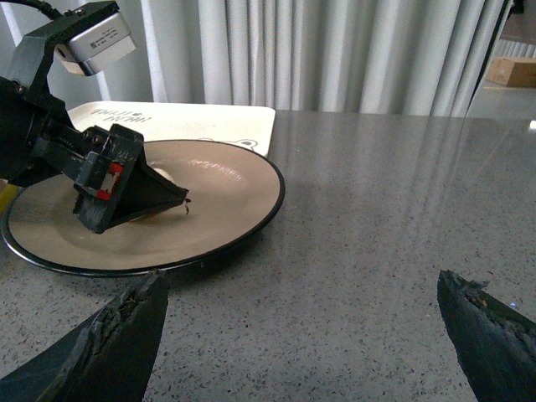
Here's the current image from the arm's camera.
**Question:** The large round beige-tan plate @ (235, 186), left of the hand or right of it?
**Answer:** left

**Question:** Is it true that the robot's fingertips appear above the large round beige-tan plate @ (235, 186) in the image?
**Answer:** no

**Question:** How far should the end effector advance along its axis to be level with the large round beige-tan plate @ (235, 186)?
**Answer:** 21.7 cm

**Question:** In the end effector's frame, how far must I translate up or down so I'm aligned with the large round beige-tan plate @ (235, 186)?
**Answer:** down by 7.9 cm

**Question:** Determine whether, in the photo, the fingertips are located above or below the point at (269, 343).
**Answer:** above

